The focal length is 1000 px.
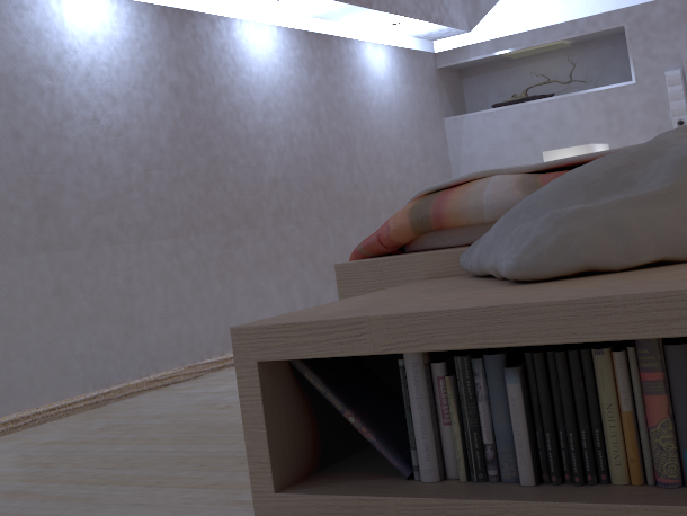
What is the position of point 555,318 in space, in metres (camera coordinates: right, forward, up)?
(0.26, 1.24, -0.07)

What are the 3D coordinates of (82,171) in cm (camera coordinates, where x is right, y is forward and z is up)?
(-82, 310, 27)

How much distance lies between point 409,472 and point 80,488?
0.80m

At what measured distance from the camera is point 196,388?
10.4 feet

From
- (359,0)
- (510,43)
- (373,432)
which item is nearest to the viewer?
(373,432)

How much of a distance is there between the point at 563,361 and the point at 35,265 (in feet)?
6.52

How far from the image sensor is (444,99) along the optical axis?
535 cm

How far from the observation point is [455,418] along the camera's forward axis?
142 cm

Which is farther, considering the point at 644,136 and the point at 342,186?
the point at 644,136

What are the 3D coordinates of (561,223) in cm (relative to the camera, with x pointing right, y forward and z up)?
(35, 159, 5)

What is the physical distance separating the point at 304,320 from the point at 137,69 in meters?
2.13

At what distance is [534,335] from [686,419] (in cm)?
21

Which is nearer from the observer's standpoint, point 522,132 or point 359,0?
point 359,0

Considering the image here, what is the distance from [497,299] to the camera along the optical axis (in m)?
1.37

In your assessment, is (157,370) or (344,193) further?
(344,193)

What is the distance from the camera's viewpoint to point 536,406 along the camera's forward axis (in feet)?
4.44

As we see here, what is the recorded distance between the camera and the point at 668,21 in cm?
467

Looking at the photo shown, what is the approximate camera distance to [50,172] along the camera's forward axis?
2.99 m

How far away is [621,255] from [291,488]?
0.61 meters

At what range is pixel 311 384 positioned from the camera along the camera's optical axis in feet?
5.27

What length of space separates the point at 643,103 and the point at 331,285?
1.80 meters

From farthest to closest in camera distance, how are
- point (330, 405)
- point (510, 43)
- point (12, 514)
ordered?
1. point (510, 43)
2. point (12, 514)
3. point (330, 405)

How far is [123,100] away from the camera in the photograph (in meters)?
3.28
